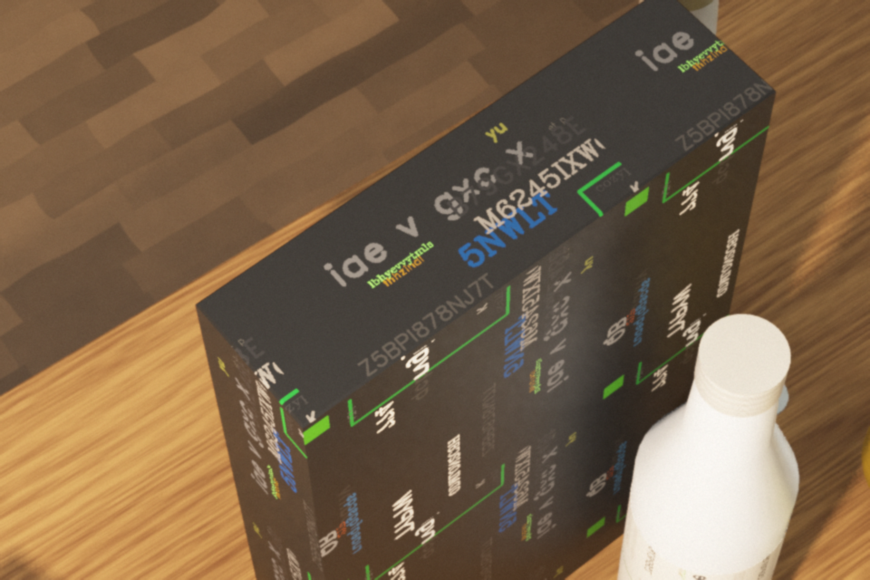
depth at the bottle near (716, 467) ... 753 mm
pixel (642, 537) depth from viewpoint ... 809 mm
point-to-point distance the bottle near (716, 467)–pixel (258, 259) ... 317 mm
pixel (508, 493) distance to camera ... 795 mm
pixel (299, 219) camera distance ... 1014 mm
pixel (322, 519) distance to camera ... 693 mm
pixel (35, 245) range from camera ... 1715 mm
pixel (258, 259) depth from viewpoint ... 1003 mm
